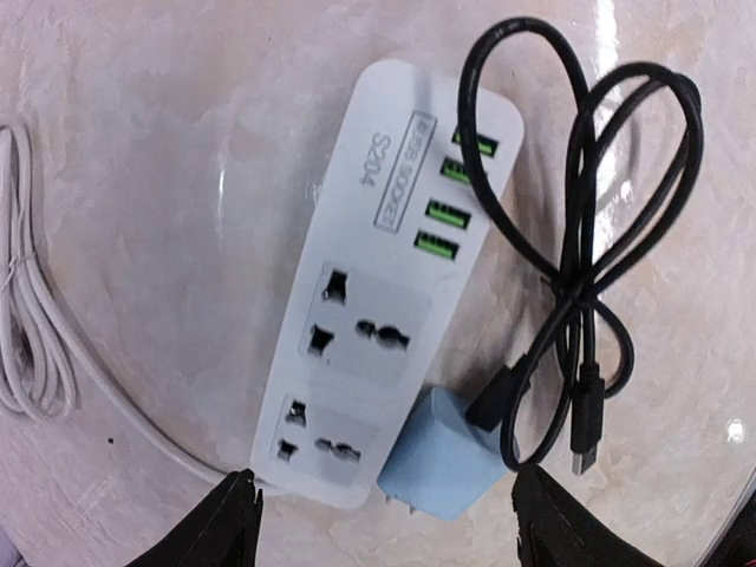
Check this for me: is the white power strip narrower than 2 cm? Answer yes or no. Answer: No.
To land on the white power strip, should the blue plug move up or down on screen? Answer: Up.
